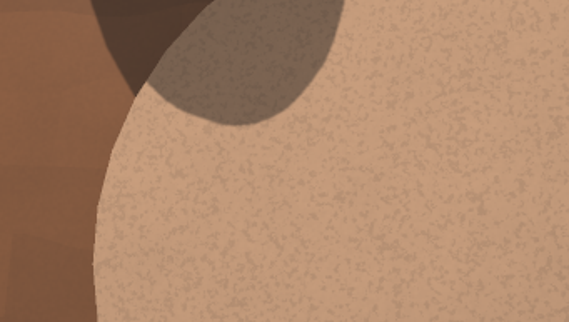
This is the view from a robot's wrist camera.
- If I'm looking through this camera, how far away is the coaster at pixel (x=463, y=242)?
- Approximately 13.1 centimetres
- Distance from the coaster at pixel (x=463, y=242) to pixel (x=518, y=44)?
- Approximately 3.0 centimetres
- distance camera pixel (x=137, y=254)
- Approximately 13.9 centimetres
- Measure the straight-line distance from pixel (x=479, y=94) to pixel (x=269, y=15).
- Approximately 3.4 centimetres
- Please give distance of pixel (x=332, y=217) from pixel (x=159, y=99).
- Approximately 3.3 centimetres
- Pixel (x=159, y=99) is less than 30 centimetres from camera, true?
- Yes
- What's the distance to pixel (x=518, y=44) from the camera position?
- Approximately 13.7 centimetres
